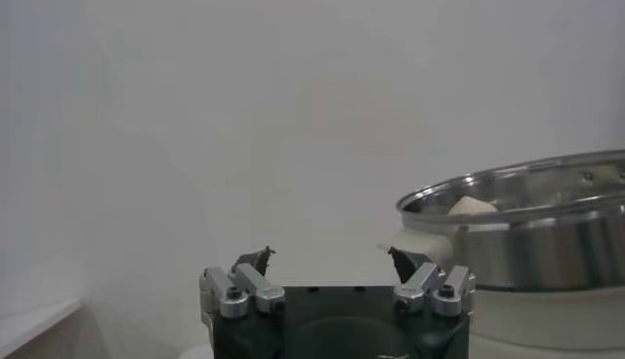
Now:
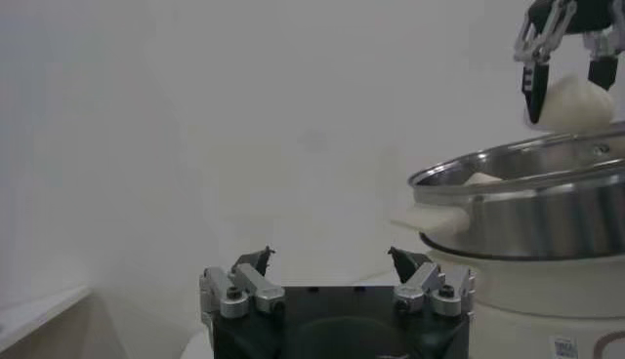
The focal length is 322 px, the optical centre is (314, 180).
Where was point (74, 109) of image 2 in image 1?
[69, 124]
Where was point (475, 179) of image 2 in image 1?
[462, 204]
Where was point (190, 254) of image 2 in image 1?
[183, 269]
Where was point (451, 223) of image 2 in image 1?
[436, 252]
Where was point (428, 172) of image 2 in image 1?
[416, 194]
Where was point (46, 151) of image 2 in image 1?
[40, 165]
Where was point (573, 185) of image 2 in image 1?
[555, 220]
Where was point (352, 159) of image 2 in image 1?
[345, 176]
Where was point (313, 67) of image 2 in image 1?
[308, 86]
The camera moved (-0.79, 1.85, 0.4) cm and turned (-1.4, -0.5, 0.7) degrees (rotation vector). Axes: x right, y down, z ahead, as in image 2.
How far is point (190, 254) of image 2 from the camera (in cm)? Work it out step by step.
Match in image 1: (183, 269)
Lens distortion: small
Without the rotation = (183, 269) rotated by (1.4, 0.5, -0.7) degrees = (188, 262)
Disparity in y = 262 - 254 = 8 px, too small to triangulate
Estimated depth ~ 69.2 cm
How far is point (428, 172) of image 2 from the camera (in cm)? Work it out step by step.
Match in image 1: (416, 194)
Lens distortion: small
Without the rotation = (416, 194) rotated by (1.4, 0.5, -0.7) degrees = (419, 185)
Disparity in y = 185 - 172 = 13 px
Pixels from centre = 185 - 180 = 5 px
Depth = (focal length * move down - pixels from centre * move ahead) / disparity = (322 * 1.85 - 5 * 0.4) / 13 = (595.7 - 2) / 13 = 593.7 / 13 = 45.7 cm
